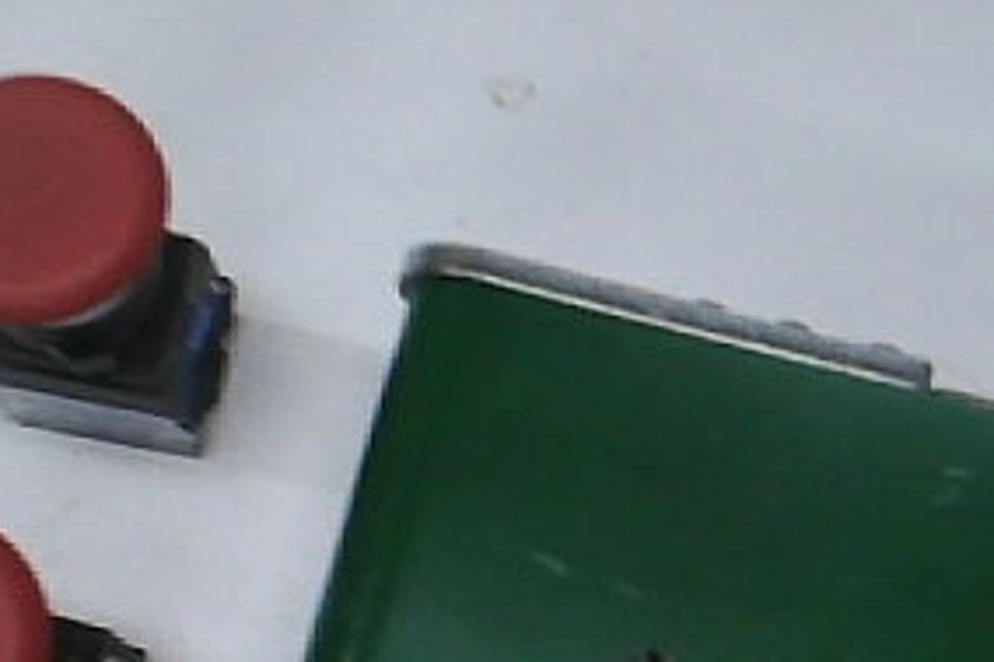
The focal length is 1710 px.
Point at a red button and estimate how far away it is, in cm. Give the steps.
Location: (29, 187)
Endpoints: (29, 78), (29, 323)
Size in pixels = 323 − 78 = 245 px
True size ≈ 3.6 cm
Depth = focal length × true size ÷ size in pixels = 1710 × 3.6 ÷ 245 = 25.1 cm
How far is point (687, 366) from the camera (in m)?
0.253
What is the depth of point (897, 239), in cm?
33.8
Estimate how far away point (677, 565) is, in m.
0.247
